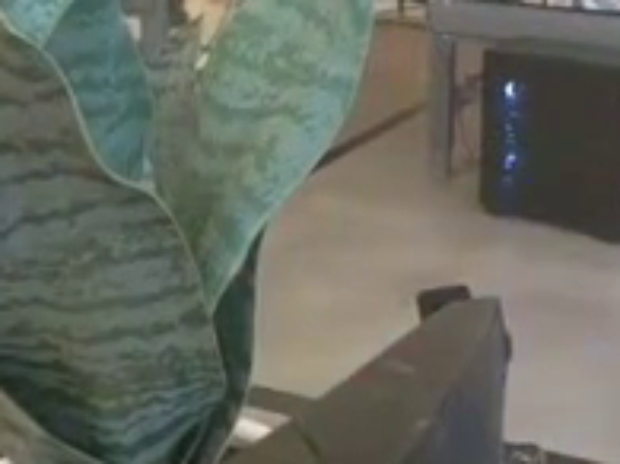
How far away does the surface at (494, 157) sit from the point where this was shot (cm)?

309.0 cm

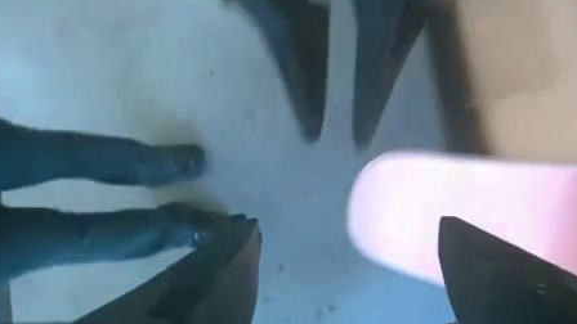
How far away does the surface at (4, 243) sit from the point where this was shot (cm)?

77.2 cm

